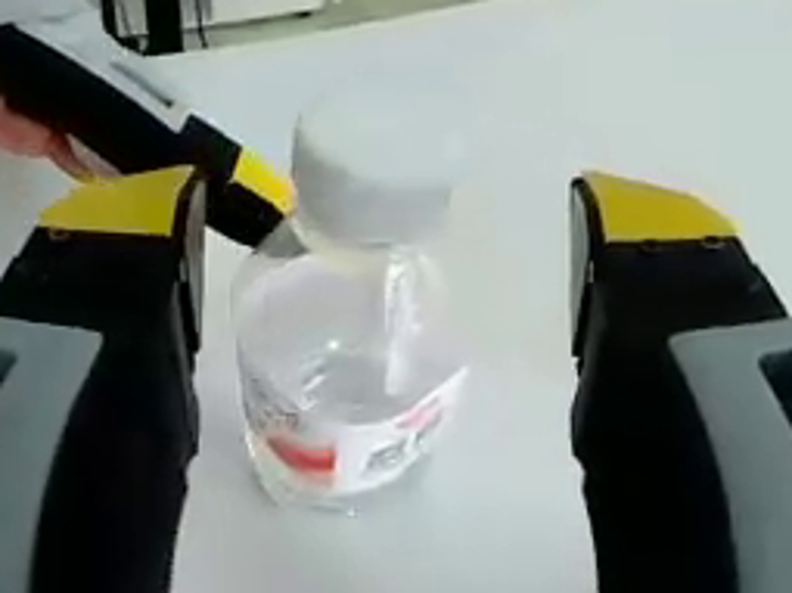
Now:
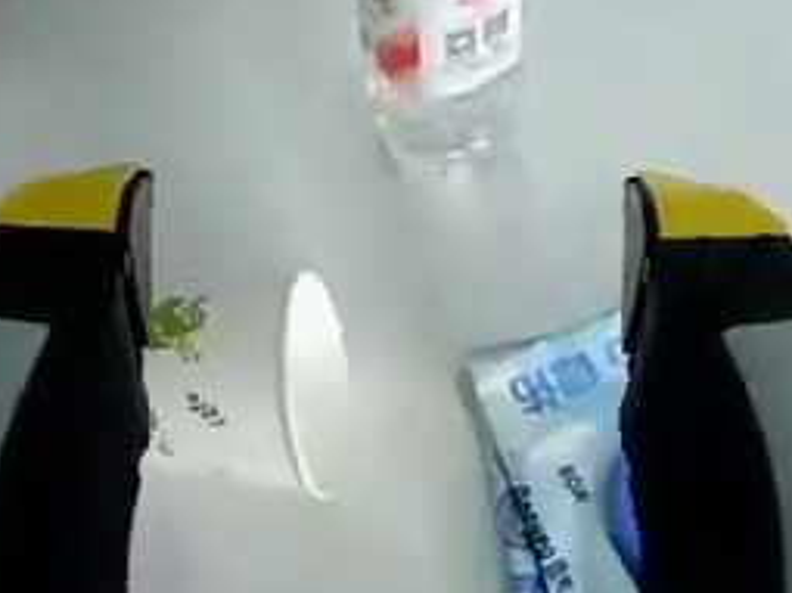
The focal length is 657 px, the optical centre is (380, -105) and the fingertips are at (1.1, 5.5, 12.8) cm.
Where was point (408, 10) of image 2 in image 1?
[325, 434]
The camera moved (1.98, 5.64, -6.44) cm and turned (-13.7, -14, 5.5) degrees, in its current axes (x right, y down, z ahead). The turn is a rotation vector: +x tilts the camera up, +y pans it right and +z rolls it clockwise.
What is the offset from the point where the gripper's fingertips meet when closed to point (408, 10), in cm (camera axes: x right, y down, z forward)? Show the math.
Same point in image 1: (325, 434)
Lens distortion: too large to triangulate
Depth by eye ≈ 19.8 cm
Right of the camera = (x - centre x) × depth / focal length = (408 - 380) × 19.8 / 657 = 0.8 cm
Down from the camera = (y - centre y) × depth / focal length = (10 - (-105)) × 19.8 / 657 = 3.5 cm
Offset = (right, down, depth) - fingertips = (0.8, 3.5, 19.8) - (1.1, 5.5, 12.8) = (-0.3, -2.0, 7.0) cm
Between the fingers? no
